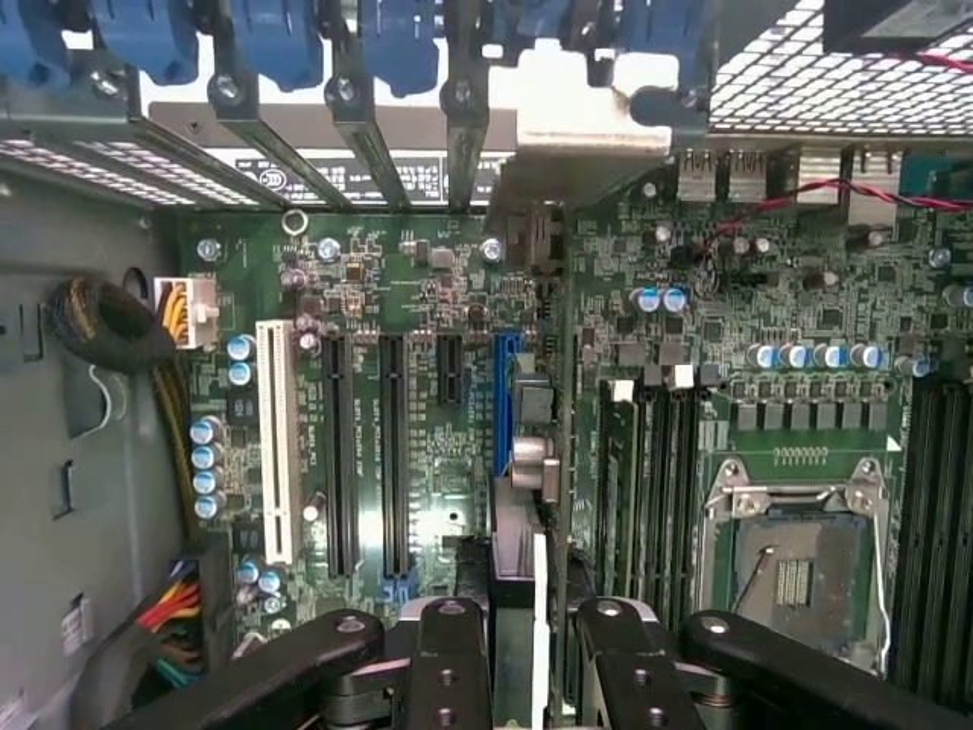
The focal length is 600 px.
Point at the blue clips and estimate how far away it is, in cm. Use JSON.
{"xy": [380, 38], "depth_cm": 9.3}
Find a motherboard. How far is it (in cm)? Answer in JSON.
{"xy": [411, 274], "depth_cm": 21.6}
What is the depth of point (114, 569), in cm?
18.3
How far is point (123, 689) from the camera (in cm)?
16.3
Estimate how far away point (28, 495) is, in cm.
14.6
